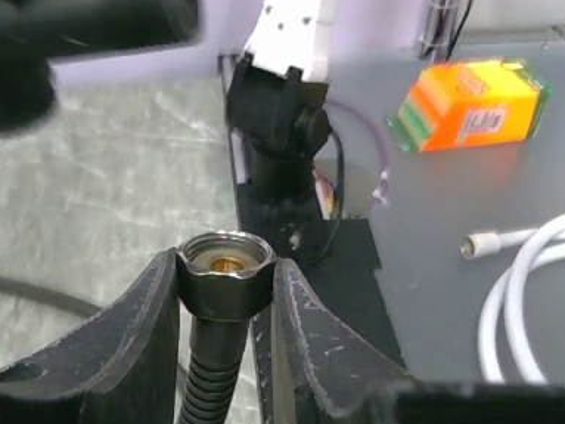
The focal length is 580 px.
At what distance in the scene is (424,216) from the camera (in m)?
0.59

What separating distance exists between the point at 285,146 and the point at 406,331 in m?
0.19

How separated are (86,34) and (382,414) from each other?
10.9cm

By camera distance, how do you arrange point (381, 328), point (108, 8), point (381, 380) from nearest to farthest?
point (381, 380) → point (108, 8) → point (381, 328)

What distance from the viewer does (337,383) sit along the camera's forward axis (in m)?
0.07

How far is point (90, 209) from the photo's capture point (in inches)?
23.05

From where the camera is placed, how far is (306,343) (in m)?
0.09

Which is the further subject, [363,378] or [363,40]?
[363,40]

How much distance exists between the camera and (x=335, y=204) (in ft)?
1.93

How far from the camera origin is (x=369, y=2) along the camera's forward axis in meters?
0.79

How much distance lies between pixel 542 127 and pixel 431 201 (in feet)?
0.69

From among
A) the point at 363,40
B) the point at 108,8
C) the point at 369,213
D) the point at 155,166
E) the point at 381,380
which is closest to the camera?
the point at 381,380

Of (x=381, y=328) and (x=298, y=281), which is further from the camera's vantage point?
(x=381, y=328)

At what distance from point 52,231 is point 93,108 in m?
0.22

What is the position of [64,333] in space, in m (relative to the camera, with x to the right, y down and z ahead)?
(-0.184, 0.102, 0.478)

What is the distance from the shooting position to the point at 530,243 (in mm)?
517

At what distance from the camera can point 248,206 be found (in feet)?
1.89

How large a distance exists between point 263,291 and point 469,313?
0.40m

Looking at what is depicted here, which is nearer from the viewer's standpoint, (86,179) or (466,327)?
(466,327)

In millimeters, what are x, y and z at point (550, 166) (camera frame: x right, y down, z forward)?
(298, -51, 654)

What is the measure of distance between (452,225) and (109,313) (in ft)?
1.70

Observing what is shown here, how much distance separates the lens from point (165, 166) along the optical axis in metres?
0.64

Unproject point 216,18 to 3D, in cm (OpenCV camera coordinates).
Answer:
(-9.0, -26.0, 76.9)
